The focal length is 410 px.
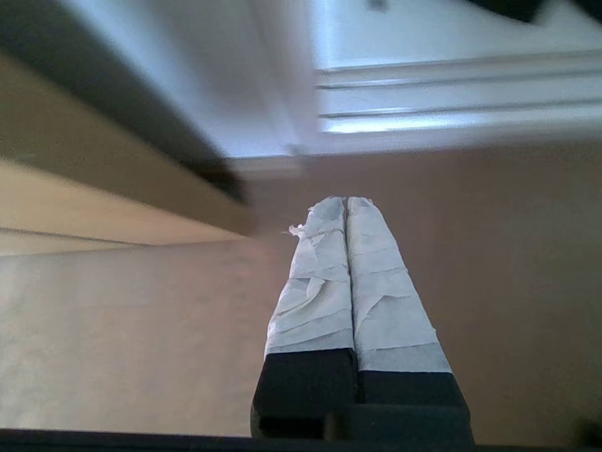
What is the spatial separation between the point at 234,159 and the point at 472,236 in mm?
370

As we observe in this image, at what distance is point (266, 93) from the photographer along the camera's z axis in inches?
15.54

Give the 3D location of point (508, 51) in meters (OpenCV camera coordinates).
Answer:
(0.287, -0.240, 0.562)

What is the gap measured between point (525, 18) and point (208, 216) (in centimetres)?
48.6

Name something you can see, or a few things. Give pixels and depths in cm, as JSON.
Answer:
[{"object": "light wood panel", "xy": [26, 189], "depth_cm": 21.3}]

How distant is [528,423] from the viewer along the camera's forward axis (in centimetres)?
57.6

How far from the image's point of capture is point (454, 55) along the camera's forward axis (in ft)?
1.86

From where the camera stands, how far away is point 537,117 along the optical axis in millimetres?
555

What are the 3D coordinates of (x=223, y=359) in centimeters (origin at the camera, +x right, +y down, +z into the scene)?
(-11.9, 20.5, 62.6)

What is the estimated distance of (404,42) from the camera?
57.5 cm

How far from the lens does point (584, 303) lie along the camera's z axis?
1.926 feet

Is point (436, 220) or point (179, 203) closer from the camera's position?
point (179, 203)

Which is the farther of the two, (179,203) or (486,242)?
(486,242)

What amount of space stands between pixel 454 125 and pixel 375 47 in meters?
0.16

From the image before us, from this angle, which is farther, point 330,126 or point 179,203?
point 330,126

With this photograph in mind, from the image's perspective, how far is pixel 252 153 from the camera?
571 mm

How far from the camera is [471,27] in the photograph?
0.57 meters

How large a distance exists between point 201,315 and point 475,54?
0.55 metres
